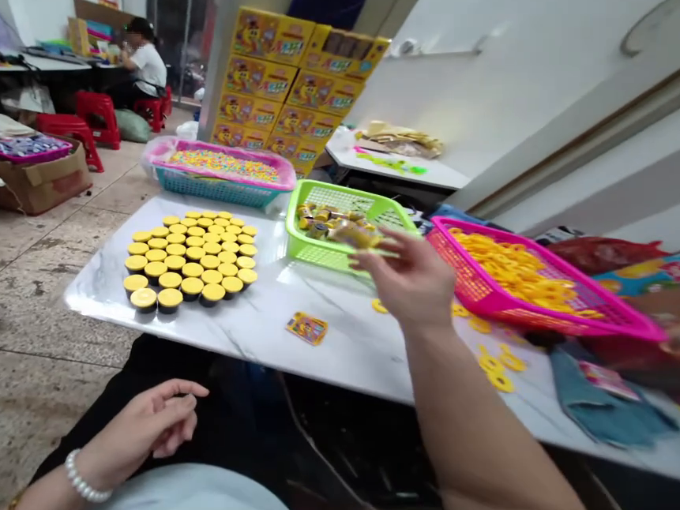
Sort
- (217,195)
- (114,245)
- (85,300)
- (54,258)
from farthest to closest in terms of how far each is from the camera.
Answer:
1. (54,258)
2. (217,195)
3. (114,245)
4. (85,300)

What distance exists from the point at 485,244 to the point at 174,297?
78.0cm

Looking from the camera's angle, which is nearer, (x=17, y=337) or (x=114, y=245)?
(x=114, y=245)

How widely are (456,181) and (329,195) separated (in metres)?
1.147

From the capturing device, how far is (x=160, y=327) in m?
0.270

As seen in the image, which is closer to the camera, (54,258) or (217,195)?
(217,195)

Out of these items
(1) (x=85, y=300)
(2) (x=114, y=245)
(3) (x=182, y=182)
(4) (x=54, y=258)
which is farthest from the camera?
(4) (x=54, y=258)

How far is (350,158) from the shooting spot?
136.2 cm

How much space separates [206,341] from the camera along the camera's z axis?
29.3 cm

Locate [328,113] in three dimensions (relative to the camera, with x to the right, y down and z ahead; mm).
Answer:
(-24, -477, 671)

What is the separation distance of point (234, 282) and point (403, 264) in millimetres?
210

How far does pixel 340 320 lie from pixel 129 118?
2.991 meters

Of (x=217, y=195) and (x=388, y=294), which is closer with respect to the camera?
(x=388, y=294)

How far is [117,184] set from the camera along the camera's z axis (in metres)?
1.282

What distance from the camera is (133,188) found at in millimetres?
1292

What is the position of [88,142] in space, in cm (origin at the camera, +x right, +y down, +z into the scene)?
(-163.0, -106.7, 114.9)

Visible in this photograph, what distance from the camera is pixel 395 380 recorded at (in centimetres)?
41.4

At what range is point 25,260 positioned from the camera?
65.5cm

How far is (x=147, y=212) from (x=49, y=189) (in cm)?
119.2

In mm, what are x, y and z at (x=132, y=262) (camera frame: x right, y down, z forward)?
(-274, 17, 270)

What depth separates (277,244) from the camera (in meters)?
0.510

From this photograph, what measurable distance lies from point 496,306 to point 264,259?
0.418 metres

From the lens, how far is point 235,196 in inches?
21.35
